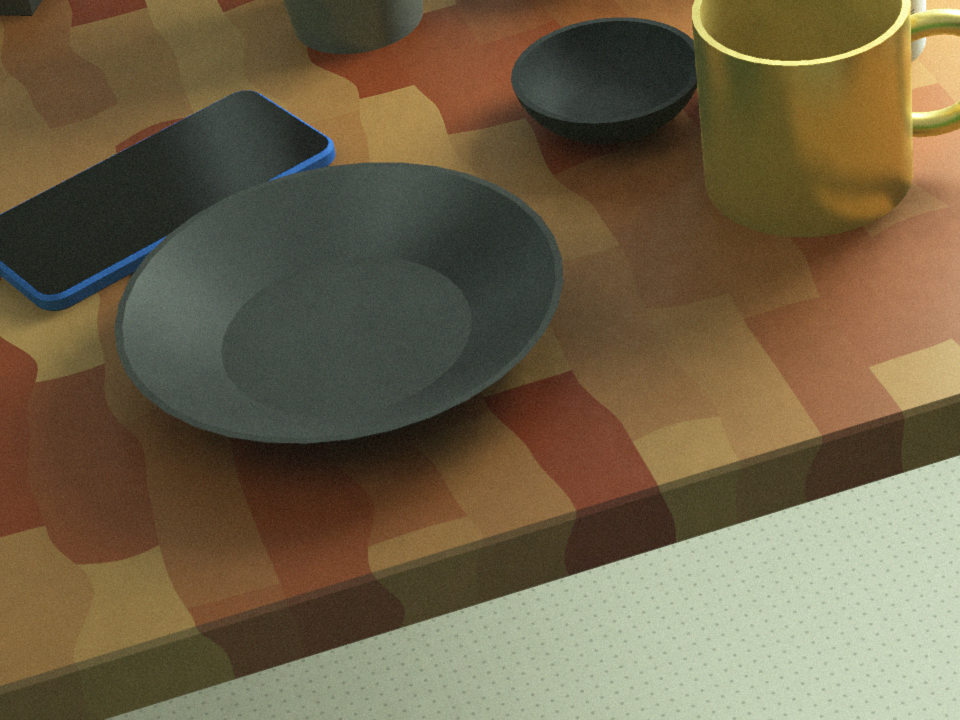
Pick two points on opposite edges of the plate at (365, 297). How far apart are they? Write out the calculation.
Physical size ≈ 17.2 cm
Edges: (117, 348), (561, 257)
Size in pixels = √((561 - 117)² + (348 - 257)²) = 453 px
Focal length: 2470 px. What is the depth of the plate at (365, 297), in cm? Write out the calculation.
Depth = focal length × physical size / size in pixels = 2470 × 17.2 / 453 = 93.8 cm
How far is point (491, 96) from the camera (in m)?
1.08
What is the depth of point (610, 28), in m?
1.07
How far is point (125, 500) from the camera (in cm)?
90.3
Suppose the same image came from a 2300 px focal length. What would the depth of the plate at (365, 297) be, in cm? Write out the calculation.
Depth = focal length × physical size / size in pixels = 2300 × 17.2 / 453 = 87.3 cm
